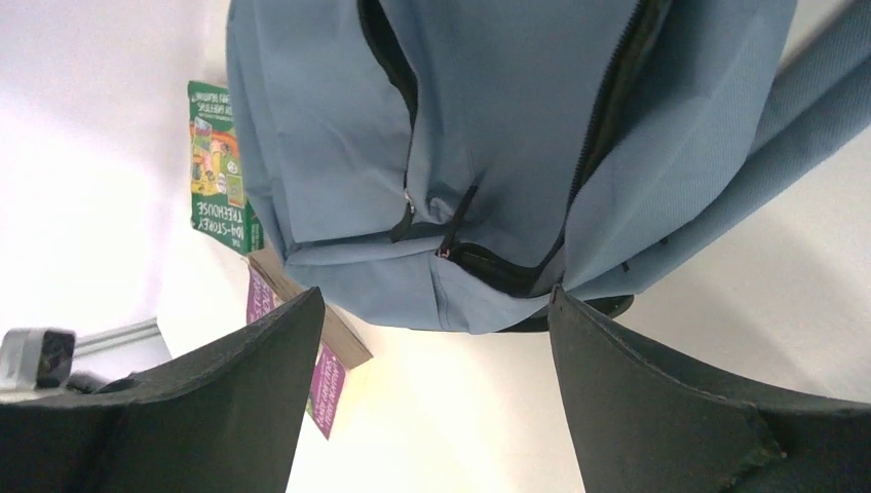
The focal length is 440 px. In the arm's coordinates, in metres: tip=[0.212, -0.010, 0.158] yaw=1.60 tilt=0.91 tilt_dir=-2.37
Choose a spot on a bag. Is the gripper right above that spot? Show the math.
Bag: pixel (509, 148)
Spot straight below the gripper: (608, 222)
Gap right in the picture ≈ -0.063 m
Gap up in the picture ≈ 0.041 m
Picture right, in the arm's axes = (cos(yaw), sin(yaw)) = (cos(1.60), sin(1.60)) = (-0.029, 1.000)
Picture up, in the arm's axes = (-sin(yaw), cos(yaw)) = (-1.000, -0.029)
Move = gap right × picture right + gap up × picture up = -0.063 × (-0.029, 1.000) + 0.041 × (-1.000, -0.029) = (-0.039, -0.064) m
Target = tip + move = (0.212, -0.010) + (-0.039, -0.064) = (0.173, -0.074) m
Length of the move = √((-0.039)² + (-0.064)²) = 0.075 m
Lined up (within 0.02 m)? 0.075 ≥ 0.02, so no
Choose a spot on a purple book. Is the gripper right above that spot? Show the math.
Purple book: pixel (328, 380)
Spot straight below the gripper: (608, 222)
Gap right in the picture ≈ -0.257 m
Gap up in the picture ≈ -0.199 m
Picture right, in the arm's axes = (cos(yaw), sin(yaw)) = (cos(1.60), sin(1.60)) = (-0.029, 1.000)
Picture up, in the arm's axes = (-sin(yaw), cos(yaw)) = (-1.000, -0.029)
Move = gap right × picture right + gap up × picture up = -0.257 × (-0.029, 1.000) + (-0.199) × (-1.000, -0.029) = (0.206, -0.251) m
Target = tip + move = (0.212, -0.010) + (0.206, -0.251) = (0.418, -0.261) m
Length of the move = √(0.206² + (-0.251)²) = 0.325 m
Lined up (within 0.02 m)? 0.325 ≥ 0.02, so no
